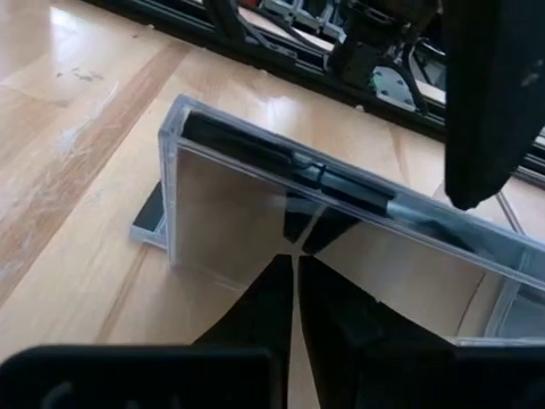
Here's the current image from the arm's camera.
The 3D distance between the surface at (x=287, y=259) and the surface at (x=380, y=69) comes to 40.2 centimeters.
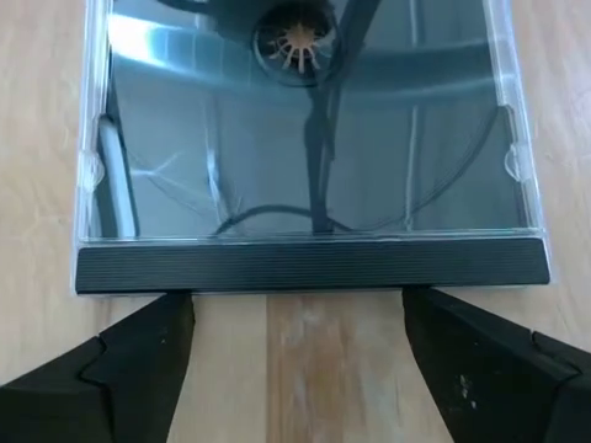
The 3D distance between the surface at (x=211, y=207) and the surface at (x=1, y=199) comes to 6.8 centimeters.
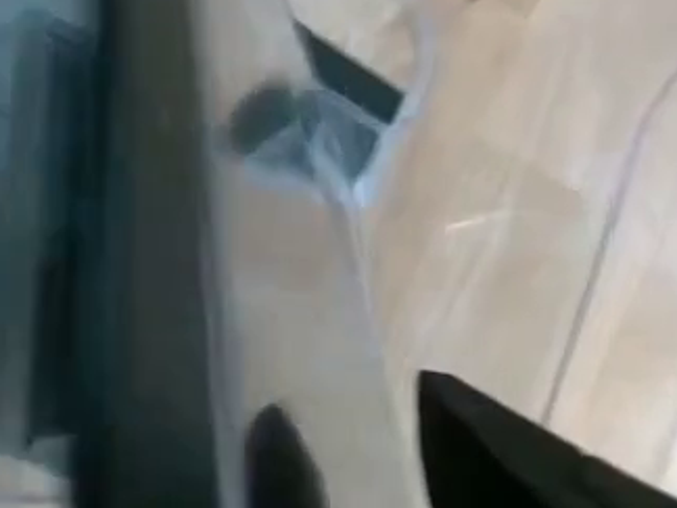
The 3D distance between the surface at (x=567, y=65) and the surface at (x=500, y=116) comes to 3.7 centimeters.
